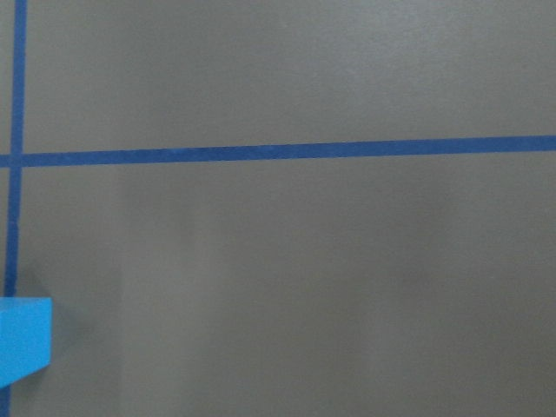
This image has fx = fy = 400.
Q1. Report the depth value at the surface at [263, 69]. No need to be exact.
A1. 28 cm.

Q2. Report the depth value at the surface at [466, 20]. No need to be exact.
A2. 27 cm.

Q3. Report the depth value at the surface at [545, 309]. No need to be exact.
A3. 26 cm.

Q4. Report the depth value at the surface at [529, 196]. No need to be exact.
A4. 26 cm.

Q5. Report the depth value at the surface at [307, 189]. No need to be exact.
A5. 28 cm.

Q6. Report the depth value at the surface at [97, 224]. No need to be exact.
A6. 29 cm.

